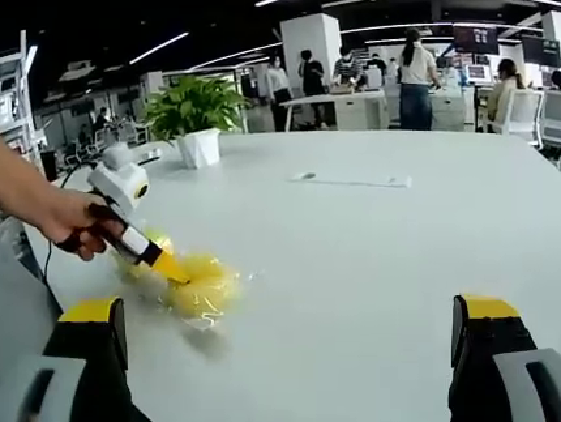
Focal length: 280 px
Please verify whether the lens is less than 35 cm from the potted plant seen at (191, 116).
No
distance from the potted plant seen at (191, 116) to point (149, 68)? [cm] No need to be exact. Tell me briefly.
It comes to 578 cm.
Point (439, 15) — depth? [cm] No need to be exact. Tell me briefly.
Somewhere near 384 cm.
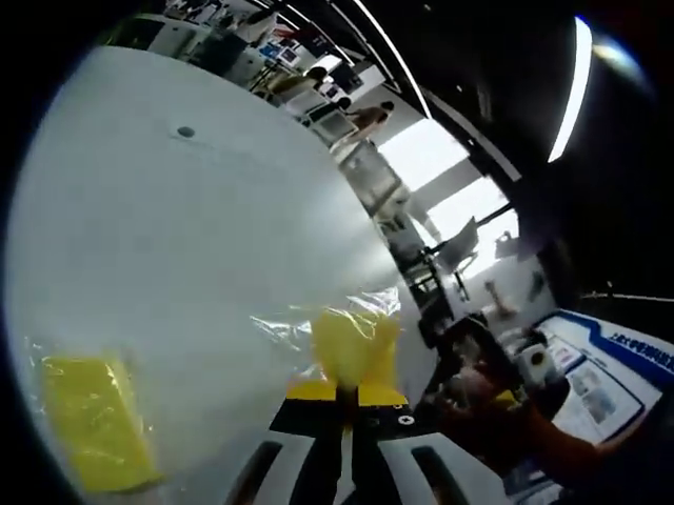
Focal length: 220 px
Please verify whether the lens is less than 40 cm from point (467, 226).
No
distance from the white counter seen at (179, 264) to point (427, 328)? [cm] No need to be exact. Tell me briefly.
It comes to 62 cm.
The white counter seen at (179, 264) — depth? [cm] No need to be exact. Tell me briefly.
Somewhere near 17 cm.
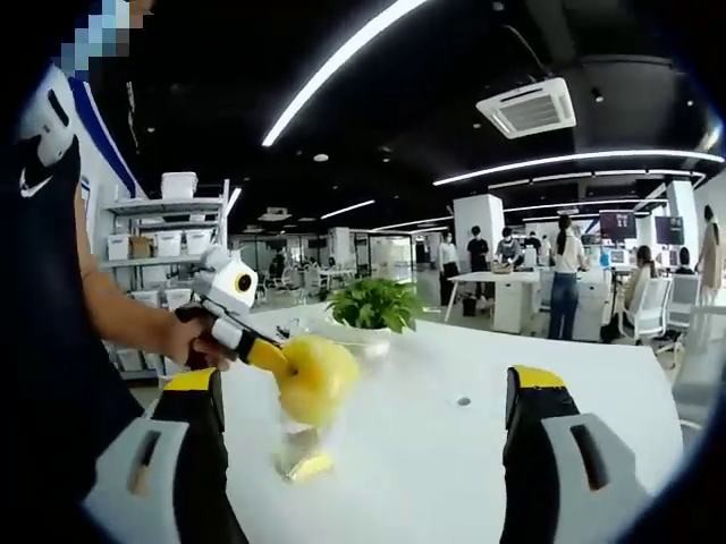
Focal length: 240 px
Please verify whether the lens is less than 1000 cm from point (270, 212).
Yes
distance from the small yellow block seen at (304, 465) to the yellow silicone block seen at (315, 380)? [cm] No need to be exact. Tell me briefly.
It comes to 30 cm.
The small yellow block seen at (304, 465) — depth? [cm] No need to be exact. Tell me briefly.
Somewhere near 32 cm.
